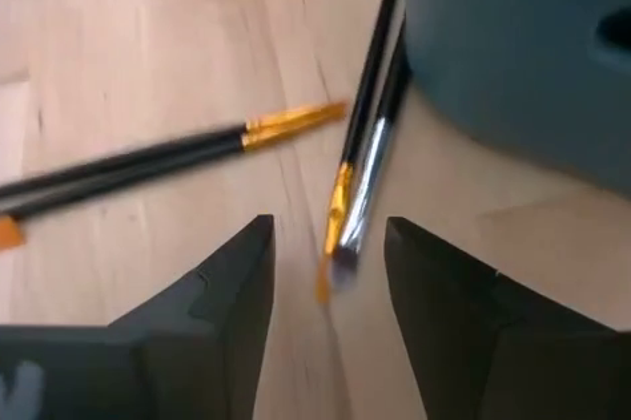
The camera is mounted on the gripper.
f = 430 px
[INFO] depth at the silver ferrule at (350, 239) (cm): 12
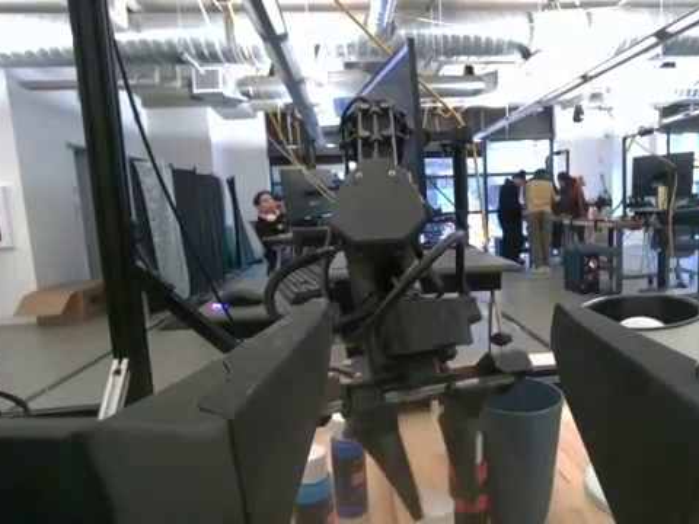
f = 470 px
[INFO] depth at the small bottle at (348, 460) (cm): 44
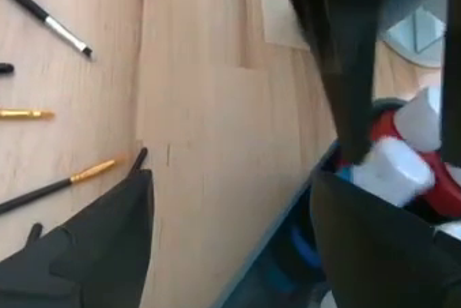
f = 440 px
[INFO] depth at the white cap at (416, 116) (cm): 20
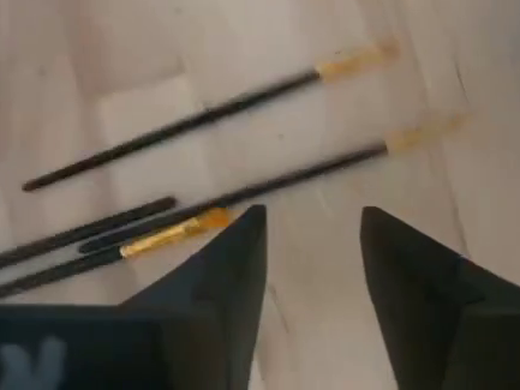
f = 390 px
[INFO] depth at the brush at (327, 71) (cm): 16
